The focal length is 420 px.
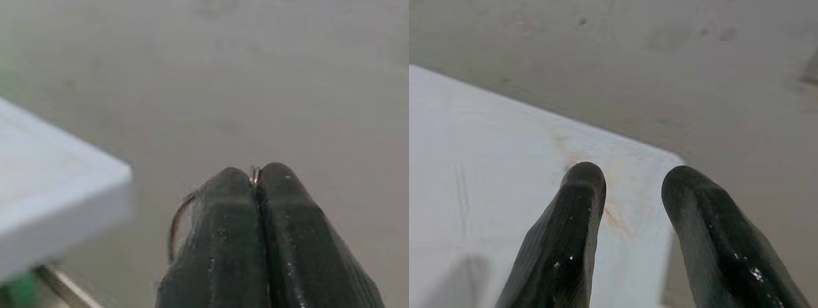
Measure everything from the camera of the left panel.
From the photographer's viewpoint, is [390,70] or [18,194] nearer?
[18,194]

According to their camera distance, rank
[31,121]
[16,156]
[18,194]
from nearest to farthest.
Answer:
[18,194]
[16,156]
[31,121]

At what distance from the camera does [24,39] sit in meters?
0.860

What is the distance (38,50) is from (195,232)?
0.869 m

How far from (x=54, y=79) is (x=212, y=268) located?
2.795 feet

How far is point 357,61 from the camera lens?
0.421 meters

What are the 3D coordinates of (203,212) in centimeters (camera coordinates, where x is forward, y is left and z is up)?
(7.7, 0.0, -1.1)

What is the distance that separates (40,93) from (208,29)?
49.4cm

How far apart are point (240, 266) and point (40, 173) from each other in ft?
1.084

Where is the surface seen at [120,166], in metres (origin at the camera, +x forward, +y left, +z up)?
(0.382, 0.076, -0.012)

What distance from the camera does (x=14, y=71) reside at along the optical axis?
0.916 m

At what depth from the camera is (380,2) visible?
38.6 centimetres

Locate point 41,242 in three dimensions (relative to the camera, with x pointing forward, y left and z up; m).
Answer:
(0.320, 0.124, -0.067)

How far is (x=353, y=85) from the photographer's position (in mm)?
432

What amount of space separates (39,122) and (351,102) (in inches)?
13.24

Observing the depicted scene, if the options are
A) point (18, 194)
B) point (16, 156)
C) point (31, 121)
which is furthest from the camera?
point (31, 121)

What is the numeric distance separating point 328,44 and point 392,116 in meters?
0.100

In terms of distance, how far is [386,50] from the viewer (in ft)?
1.301

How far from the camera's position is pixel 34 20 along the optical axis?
2.716 ft

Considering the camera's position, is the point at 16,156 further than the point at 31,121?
No

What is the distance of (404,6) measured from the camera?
0.373 metres

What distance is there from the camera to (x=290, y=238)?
0.066 m
